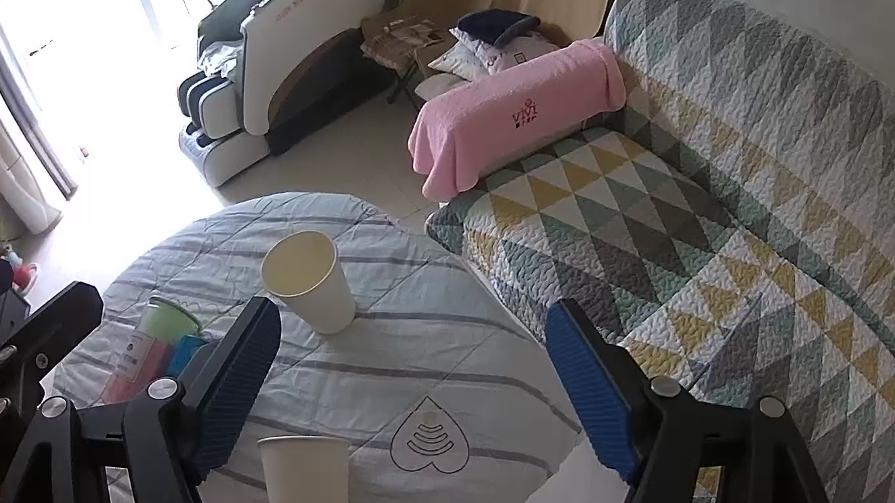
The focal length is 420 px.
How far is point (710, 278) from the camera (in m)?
0.708
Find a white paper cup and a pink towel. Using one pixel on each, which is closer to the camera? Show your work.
White paper cup: pixel (303, 467), depth ≈ 24.7 cm
Pink towel: pixel (476, 125), depth ≈ 92.6 cm
Comparison: 24.7 < 92.6
Closer to the camera: white paper cup
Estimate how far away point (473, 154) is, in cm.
94.6
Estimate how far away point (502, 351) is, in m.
0.356
